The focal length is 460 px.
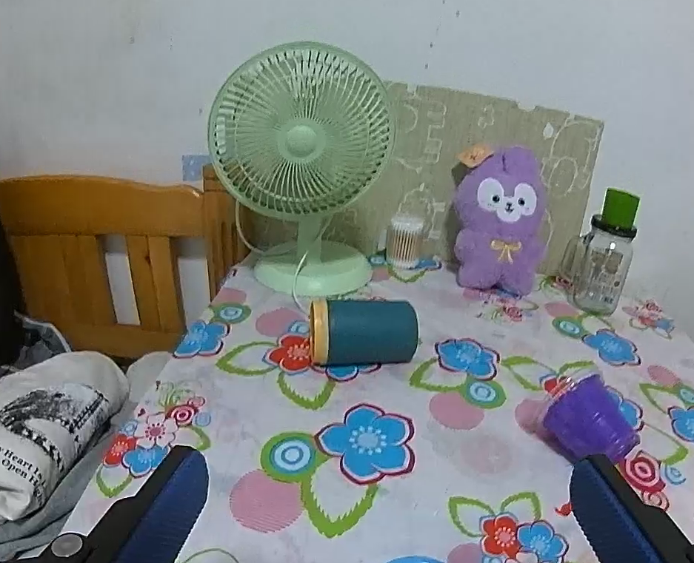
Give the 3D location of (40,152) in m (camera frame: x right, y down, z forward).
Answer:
(-0.605, -0.265, 0.723)

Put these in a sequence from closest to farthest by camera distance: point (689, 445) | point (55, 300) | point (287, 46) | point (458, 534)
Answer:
point (458, 534)
point (689, 445)
point (287, 46)
point (55, 300)

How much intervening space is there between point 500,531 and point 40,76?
987mm

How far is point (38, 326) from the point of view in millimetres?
820

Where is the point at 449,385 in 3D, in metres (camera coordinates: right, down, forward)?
(0.104, 0.106, 0.447)

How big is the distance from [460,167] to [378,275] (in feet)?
0.713

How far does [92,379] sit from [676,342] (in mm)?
881

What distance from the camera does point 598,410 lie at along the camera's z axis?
0.328m

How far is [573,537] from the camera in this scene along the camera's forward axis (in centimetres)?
27.3

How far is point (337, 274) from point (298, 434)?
298mm

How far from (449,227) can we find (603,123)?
32.0 centimetres

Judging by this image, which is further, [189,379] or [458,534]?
[189,379]

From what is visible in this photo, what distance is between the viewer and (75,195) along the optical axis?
72.0 cm

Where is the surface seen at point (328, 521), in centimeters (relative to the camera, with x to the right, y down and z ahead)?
(-1.6, 17.1, 29.4)

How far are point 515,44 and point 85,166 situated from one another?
764 mm

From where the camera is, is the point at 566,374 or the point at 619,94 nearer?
the point at 566,374

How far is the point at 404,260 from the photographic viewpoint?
2.377 ft

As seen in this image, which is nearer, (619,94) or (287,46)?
(287,46)

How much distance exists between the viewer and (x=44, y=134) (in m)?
0.708

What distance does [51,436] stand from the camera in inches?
17.16

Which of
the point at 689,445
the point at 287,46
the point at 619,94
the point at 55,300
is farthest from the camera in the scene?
the point at 55,300

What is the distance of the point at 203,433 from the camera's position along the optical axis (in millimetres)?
368

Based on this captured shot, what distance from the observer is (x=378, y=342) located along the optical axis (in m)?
0.459
